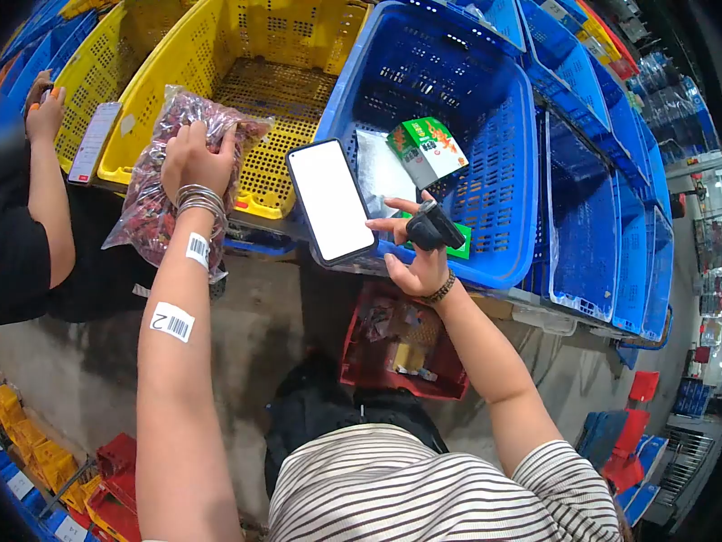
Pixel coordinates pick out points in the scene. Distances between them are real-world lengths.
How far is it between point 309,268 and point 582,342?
2192mm

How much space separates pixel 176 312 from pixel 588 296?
1042 millimetres

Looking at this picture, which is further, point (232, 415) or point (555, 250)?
point (232, 415)

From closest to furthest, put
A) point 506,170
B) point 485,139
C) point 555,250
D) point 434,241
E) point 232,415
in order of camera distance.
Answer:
point 434,241
point 506,170
point 485,139
point 555,250
point 232,415

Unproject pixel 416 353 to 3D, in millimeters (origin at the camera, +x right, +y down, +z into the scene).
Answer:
(288, 433, 1397)

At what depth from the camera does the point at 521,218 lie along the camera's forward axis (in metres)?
0.47

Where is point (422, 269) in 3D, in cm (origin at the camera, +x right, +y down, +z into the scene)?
(7.1, -0.2, 31.6)

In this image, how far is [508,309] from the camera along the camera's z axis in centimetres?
159.0

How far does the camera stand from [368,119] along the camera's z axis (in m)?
0.68

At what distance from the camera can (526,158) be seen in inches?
18.87

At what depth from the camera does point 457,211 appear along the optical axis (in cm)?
71.4

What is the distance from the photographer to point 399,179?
2.060 ft

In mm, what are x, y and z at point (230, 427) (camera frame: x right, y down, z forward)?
(-648, 774, 1104)

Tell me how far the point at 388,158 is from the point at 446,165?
14.4 centimetres

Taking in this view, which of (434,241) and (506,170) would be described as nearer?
(434,241)

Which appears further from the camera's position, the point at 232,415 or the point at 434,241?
the point at 232,415

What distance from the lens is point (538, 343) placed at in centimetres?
161.9

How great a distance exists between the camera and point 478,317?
342 millimetres

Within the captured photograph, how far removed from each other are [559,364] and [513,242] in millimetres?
1908

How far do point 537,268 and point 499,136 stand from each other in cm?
33.4

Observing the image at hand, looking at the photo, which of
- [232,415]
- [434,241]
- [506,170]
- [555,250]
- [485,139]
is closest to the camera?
[434,241]

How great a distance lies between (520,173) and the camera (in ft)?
1.63

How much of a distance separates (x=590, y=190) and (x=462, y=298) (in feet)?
3.01
